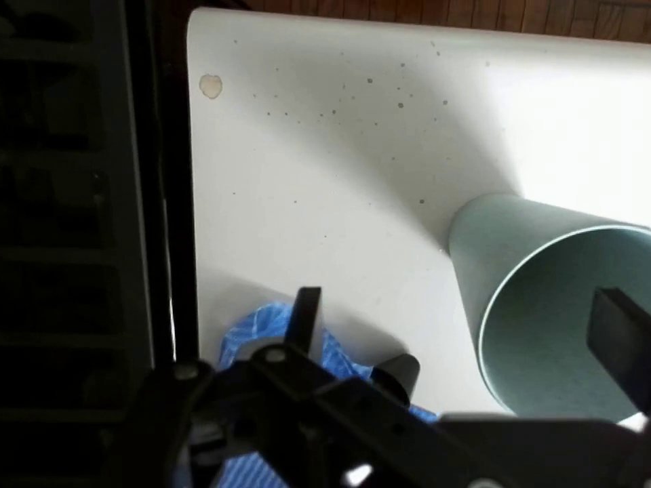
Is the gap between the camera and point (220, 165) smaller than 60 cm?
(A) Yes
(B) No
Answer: A
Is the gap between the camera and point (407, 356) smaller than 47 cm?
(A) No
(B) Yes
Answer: B
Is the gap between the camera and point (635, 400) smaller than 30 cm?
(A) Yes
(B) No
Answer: A
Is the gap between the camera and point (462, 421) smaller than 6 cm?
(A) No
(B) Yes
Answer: A
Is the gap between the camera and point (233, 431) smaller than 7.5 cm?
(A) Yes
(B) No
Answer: B
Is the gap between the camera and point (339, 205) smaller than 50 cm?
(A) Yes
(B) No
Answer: A
